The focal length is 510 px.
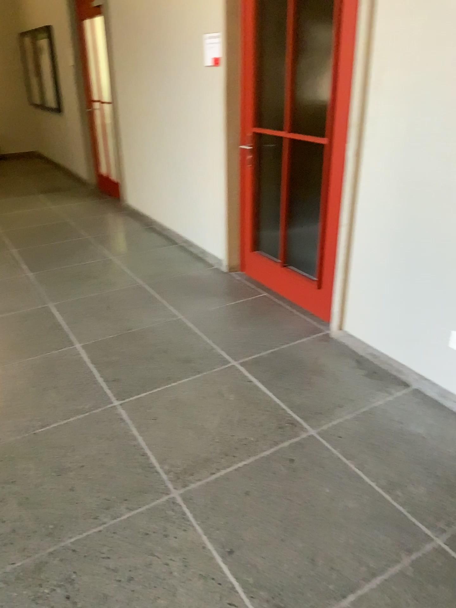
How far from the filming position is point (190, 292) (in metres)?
3.71

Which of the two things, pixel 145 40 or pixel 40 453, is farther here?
pixel 145 40

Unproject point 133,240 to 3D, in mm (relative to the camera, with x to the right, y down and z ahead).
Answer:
(-902, -551, 4852)

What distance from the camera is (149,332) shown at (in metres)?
3.16

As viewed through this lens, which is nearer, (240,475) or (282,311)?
(240,475)

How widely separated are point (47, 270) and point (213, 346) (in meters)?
1.85

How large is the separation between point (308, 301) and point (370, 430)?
1175mm

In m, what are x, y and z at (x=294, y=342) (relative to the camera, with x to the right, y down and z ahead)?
(0.40, 0.27, 3.02)

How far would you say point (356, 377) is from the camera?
2.68 meters

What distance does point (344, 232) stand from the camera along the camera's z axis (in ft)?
9.17

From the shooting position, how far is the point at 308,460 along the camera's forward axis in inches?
83.6

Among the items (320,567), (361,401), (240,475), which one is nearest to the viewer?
(320,567)

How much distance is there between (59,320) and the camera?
3312 millimetres

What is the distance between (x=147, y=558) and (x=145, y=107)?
4.07m

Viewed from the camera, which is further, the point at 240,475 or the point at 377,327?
the point at 377,327

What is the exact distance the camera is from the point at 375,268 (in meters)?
2.68

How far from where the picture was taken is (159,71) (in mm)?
4312

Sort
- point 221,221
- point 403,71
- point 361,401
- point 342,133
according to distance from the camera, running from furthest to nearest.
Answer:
point 221,221
point 342,133
point 361,401
point 403,71

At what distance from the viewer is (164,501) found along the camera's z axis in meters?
1.93

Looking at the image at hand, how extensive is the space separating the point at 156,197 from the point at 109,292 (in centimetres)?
154

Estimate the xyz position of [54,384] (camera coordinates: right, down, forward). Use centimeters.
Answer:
(-90, 46, 265)

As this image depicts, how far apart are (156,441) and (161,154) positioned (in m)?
3.11

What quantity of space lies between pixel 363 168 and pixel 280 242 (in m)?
0.95
